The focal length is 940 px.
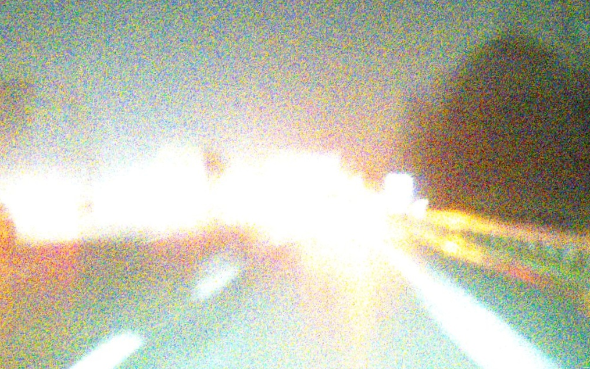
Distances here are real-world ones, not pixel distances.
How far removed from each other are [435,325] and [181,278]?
6831mm

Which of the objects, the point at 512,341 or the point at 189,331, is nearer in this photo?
the point at 512,341

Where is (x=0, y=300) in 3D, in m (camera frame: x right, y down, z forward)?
(-4.16, 1.58, 13.55)

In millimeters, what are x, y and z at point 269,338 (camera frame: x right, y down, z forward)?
(-266, 1560, 9967)

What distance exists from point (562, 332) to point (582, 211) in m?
20.7

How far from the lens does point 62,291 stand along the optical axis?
14.5 meters

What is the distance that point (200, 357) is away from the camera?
28.8 ft

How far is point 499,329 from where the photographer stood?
412 inches

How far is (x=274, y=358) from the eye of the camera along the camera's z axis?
8.84 metres

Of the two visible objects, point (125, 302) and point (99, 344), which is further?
point (125, 302)

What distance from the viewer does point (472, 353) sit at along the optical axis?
933cm

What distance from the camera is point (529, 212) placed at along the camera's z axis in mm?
40901

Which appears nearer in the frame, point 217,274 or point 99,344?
point 99,344

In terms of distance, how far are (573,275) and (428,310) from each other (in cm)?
655

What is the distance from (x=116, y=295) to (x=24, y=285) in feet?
6.10

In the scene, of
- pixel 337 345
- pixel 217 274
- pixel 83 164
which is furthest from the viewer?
pixel 83 164

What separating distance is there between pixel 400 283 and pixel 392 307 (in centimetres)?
376

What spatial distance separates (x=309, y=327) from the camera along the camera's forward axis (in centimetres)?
1094

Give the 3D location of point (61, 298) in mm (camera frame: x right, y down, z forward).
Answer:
(-3403, 1595, 13906)

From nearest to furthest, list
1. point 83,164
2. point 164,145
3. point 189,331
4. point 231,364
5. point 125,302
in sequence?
point 231,364 < point 189,331 < point 125,302 < point 164,145 < point 83,164

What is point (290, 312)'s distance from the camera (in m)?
12.3

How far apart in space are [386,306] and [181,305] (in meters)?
2.78

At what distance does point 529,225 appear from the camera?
40.8 m
